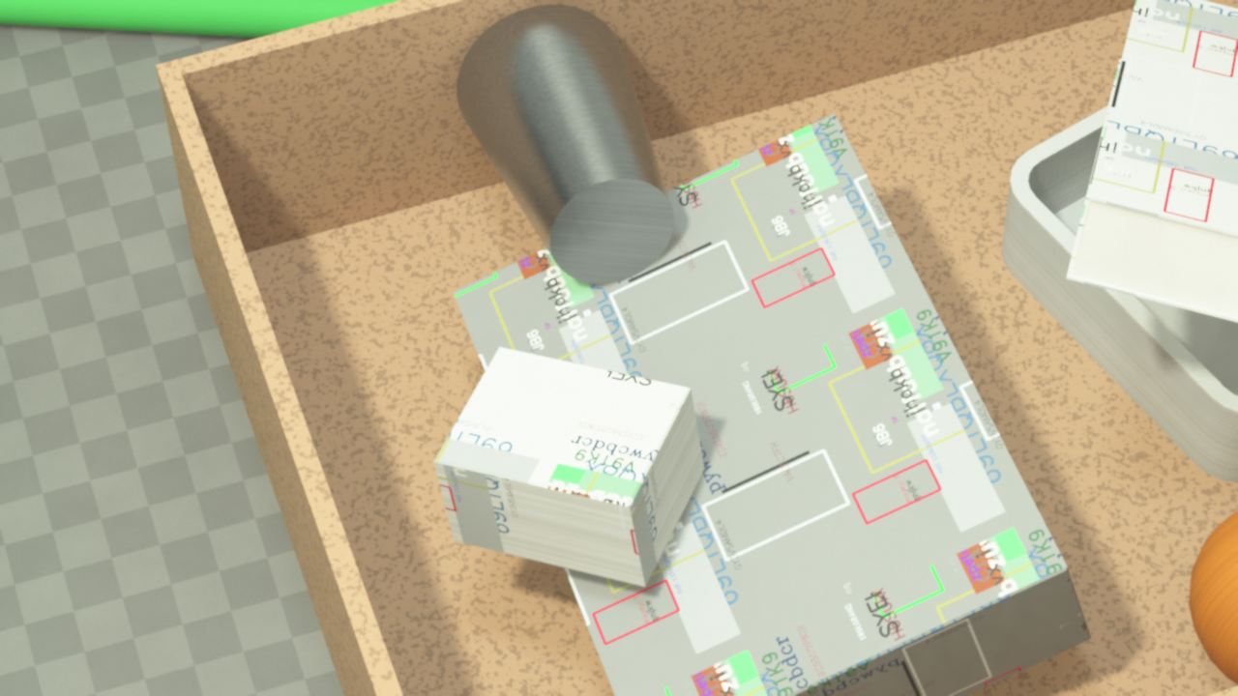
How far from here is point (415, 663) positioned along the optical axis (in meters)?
1.216

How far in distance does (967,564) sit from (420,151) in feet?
1.054

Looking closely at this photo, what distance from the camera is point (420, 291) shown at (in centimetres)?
132.2

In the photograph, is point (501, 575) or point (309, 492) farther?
point (501, 575)

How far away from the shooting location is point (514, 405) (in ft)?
3.779

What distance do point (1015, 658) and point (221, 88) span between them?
1.242ft

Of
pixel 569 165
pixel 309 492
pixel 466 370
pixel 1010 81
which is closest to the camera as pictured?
pixel 309 492

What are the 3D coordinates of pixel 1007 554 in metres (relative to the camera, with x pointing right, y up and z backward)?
(0.137, -0.073, -1.129)

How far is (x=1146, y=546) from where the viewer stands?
4.078ft

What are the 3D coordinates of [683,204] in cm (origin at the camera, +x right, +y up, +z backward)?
(2.5, 5.6, -124.2)

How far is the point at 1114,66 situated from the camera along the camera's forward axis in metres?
1.390

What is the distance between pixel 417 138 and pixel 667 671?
11.18 inches

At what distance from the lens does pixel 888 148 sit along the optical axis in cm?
136.4

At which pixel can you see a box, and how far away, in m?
(806, 449), 1.172 m

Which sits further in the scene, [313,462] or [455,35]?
[455,35]

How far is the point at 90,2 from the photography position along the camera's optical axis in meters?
1.395

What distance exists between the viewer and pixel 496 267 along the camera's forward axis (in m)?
1.329

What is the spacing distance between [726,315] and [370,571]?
0.171 m
